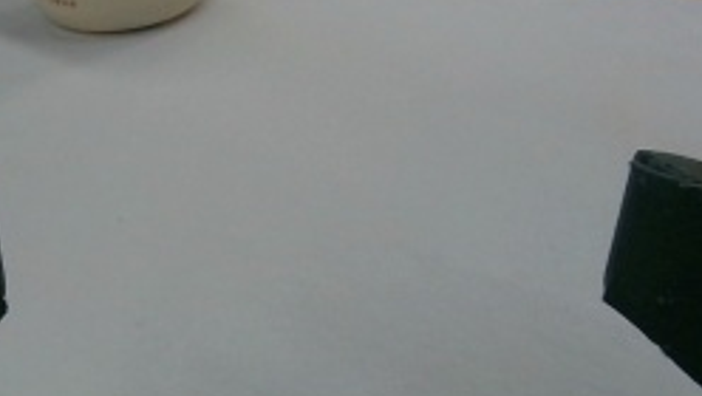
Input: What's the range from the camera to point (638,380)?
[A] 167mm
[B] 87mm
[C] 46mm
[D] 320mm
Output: A
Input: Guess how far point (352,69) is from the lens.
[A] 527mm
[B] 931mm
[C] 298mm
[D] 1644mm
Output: C
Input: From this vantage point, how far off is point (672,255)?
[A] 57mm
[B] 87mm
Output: B
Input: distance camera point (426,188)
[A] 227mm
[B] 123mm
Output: A
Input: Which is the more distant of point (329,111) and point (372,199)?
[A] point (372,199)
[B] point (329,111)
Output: B
